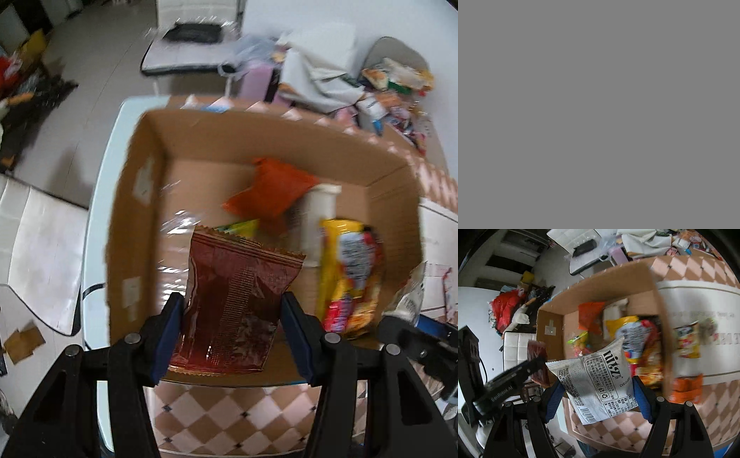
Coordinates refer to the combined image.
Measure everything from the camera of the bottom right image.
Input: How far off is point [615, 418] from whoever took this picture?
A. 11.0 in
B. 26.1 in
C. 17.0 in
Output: A.
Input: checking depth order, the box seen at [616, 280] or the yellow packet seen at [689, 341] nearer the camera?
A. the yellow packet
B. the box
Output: A.
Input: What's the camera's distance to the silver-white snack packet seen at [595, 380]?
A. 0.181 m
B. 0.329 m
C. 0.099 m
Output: C.
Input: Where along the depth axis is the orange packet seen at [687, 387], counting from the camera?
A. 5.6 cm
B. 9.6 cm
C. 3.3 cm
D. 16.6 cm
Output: D.
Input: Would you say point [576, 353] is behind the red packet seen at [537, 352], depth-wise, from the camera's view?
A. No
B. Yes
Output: B.
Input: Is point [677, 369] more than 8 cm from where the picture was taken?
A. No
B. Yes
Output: B.
